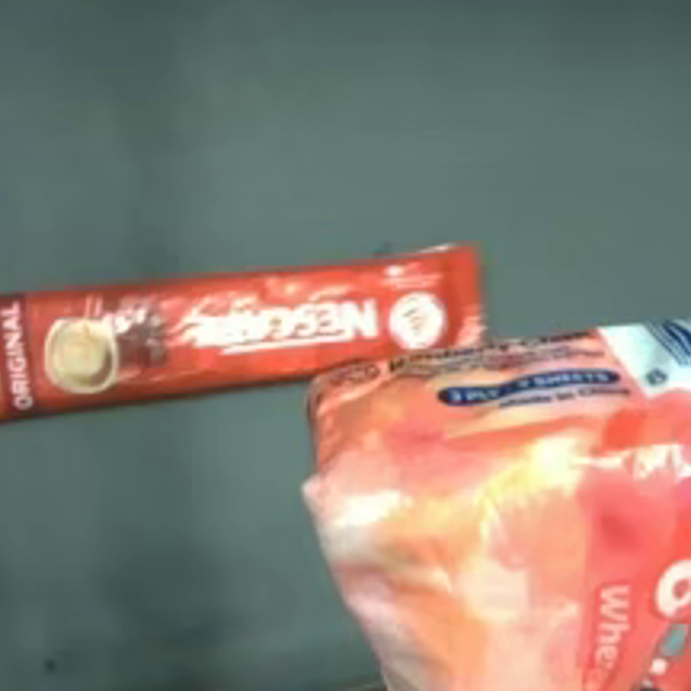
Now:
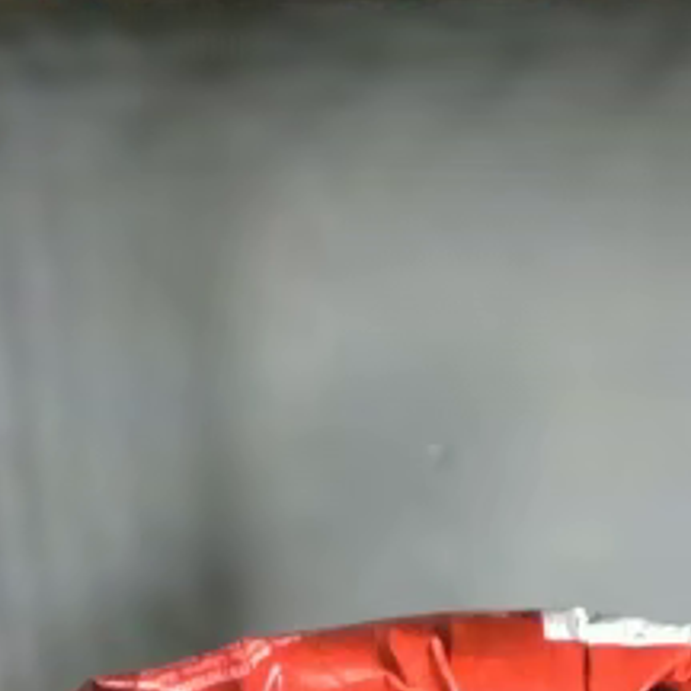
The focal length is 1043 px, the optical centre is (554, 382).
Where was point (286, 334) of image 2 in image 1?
[224, 130]
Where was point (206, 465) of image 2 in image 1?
[146, 263]
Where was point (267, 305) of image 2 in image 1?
[204, 101]
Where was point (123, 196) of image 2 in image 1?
out of view
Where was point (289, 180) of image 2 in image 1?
out of view
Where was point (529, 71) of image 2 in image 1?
out of view
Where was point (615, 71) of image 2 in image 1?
out of view
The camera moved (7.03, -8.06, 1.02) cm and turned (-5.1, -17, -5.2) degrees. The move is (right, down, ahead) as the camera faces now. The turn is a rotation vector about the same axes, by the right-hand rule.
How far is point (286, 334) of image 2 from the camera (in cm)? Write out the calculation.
Match in image 1: (224, 130)
Lens distortion: small
With the camera's turn undone = (224, 130) rotated by (5.1, 17, 5.2) degrees = (567, 28)
Shift in y = 28 - 334 = -306 px
Pixels from centre = 28 - 382 = -354 px
Depth = (focal length × move down - pixels from centre × move ahead) / shift = (1043 × (-8.06) - (-354) × 1.02) / (-306) = (-8406.58 - (-361.08)) / (-306) = -8045.5 / (-306) = 26.3 cm
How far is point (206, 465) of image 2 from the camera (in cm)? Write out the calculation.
Match in image 1: (146, 263)
Lens distortion: small
With the camera's turn undone = (146, 263) rotated by (5.1, 17, 5.2) degrees = (486, 157)
Shift in y = 157 - 465 = -308 px
Pixels from centre = 157 - 382 = -225 px
Depth = (focal length × move down - pixels from centre × move ahead) / shift = (1043 × (-8.06) - (-225) × 1.02) / (-308) = (-8406.58 - (-229.5)) / (-308) = -8177.08 / (-308) = 26.5 cm
